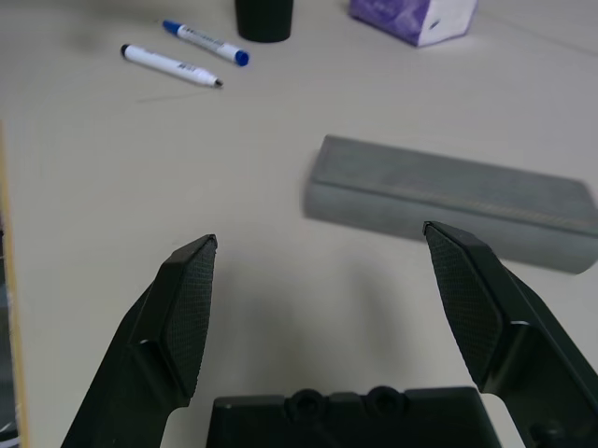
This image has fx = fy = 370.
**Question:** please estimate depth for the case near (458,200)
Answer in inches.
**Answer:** around 8 in

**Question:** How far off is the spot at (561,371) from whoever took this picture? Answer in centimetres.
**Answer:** around 7 cm

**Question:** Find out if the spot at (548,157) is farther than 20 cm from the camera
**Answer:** yes

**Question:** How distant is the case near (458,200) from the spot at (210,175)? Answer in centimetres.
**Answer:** around 15 cm

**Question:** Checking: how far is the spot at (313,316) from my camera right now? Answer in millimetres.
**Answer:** around 174 mm

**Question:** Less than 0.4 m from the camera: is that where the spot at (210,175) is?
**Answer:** yes

